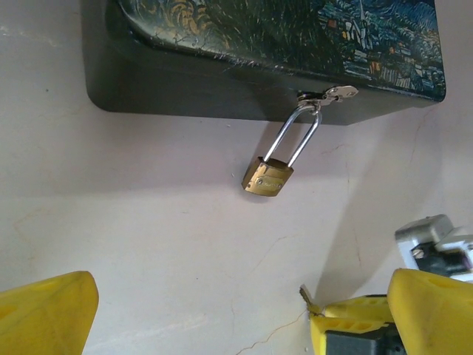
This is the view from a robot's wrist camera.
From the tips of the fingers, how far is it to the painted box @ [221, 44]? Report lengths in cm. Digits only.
8.7
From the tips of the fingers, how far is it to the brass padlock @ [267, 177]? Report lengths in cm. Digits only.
11.6
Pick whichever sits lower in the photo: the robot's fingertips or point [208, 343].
point [208, 343]
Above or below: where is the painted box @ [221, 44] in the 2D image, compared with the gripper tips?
above
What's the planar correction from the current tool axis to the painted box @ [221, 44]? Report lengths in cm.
0.8 to the left, 6.8 up
